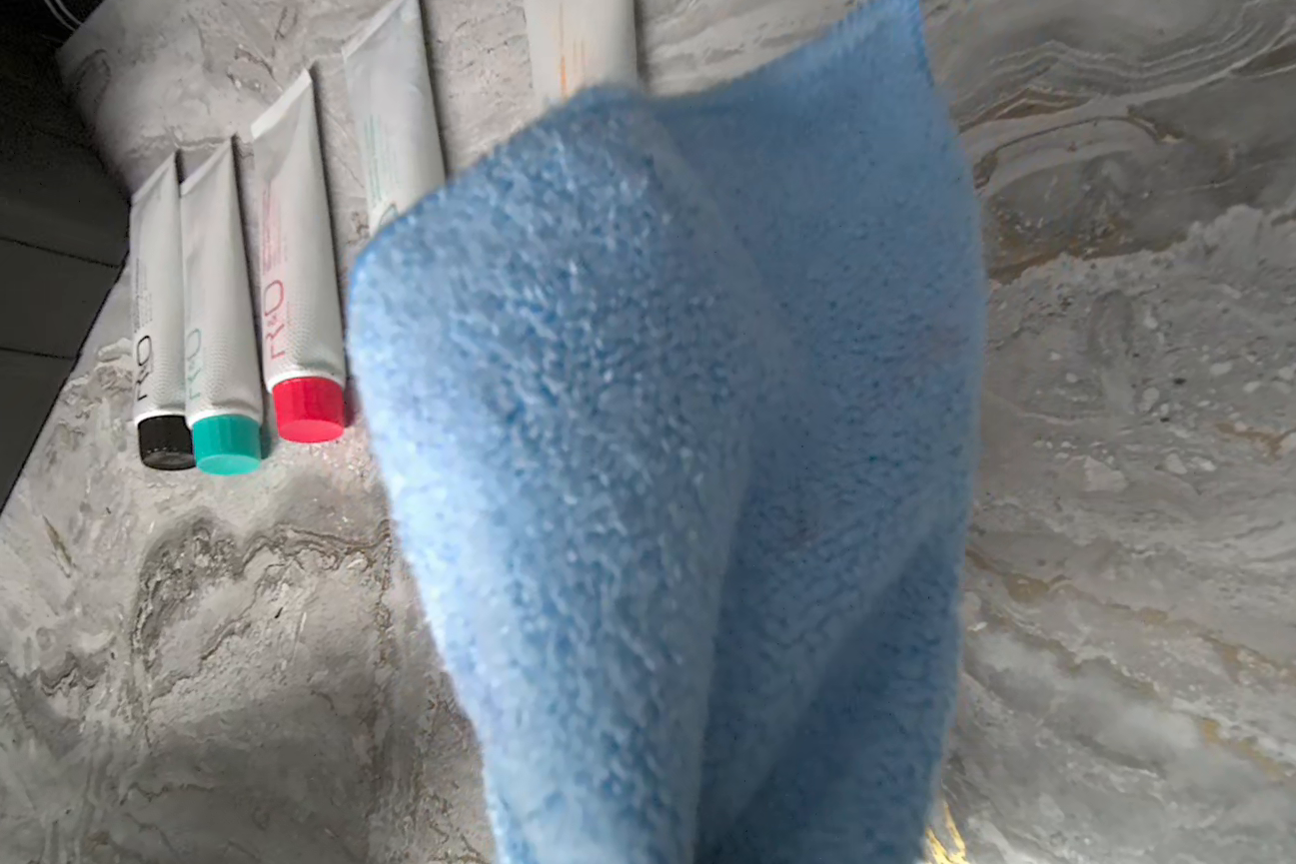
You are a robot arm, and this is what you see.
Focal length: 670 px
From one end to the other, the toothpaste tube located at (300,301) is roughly 167 millimetres.
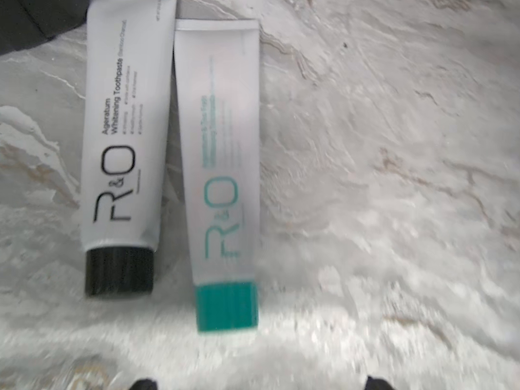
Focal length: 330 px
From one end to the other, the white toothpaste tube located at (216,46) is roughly 162 millimetres.
